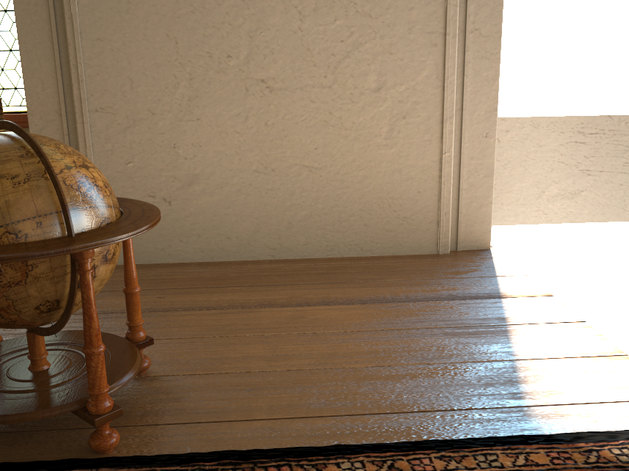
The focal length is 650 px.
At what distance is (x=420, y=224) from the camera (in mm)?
5847

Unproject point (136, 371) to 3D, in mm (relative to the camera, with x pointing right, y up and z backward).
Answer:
(-875, -671, -3207)

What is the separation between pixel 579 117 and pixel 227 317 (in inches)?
173

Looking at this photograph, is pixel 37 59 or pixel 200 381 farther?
pixel 37 59

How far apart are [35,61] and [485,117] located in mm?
3841

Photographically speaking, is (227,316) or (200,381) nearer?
(200,381)

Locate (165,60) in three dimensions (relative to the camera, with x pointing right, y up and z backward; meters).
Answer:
(-1.22, 1.44, -5.37)

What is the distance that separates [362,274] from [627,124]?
3.50 metres

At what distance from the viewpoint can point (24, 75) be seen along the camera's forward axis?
5.41 meters

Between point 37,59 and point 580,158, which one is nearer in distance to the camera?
point 37,59

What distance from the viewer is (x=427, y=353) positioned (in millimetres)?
3856

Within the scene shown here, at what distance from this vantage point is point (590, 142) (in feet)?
22.2

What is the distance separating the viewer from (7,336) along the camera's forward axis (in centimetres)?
422

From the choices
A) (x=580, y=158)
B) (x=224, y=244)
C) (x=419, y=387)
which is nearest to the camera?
(x=419, y=387)

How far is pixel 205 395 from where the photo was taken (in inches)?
134

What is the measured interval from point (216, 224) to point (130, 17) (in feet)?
5.99

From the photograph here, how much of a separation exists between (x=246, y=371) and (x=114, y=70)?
9.83ft

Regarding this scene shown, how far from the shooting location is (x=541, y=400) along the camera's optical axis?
3.28 meters

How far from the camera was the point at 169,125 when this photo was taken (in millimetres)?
5496

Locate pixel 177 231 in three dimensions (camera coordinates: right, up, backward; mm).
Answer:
(-1205, 35, -5722)

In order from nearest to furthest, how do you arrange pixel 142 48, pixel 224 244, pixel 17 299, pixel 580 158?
pixel 17 299
pixel 142 48
pixel 224 244
pixel 580 158

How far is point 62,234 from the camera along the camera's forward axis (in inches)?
107

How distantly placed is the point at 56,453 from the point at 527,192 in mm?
5418
